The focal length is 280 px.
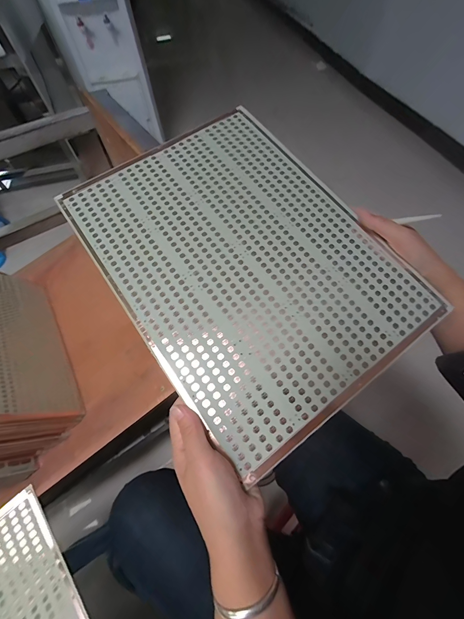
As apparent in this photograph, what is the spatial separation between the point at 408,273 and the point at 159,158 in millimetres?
353

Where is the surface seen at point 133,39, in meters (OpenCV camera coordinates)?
(-0.413, -1.135, 1.140)

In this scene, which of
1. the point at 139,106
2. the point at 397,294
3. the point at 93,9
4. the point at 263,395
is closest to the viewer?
the point at 263,395

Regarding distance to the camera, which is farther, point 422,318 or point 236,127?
point 236,127

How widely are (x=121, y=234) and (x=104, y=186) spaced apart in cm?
8.1

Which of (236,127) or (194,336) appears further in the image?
(236,127)

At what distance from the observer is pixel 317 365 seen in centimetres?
28.8

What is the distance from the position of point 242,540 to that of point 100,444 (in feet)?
1.45

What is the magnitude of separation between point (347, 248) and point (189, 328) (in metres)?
0.21

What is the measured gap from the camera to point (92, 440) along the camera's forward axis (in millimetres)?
578

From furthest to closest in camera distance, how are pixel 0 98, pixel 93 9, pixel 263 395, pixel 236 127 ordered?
1. pixel 0 98
2. pixel 93 9
3. pixel 236 127
4. pixel 263 395

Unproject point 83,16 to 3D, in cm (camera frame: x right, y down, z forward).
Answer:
(-56.8, -112.6, 104.4)

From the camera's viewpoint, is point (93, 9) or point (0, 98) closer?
point (93, 9)

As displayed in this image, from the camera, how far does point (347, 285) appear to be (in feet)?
1.04

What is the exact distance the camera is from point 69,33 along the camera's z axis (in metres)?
1.10

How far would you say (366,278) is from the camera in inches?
12.55

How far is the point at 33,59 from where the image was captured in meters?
1.30

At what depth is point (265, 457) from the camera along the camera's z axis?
261 mm

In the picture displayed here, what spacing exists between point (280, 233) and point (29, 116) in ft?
7.94

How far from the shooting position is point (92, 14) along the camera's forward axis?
40.82 inches

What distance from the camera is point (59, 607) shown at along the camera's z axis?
330 millimetres

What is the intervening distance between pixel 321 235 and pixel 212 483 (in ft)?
0.94

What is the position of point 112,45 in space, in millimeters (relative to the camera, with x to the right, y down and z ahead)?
(-499, -1105, 1137)
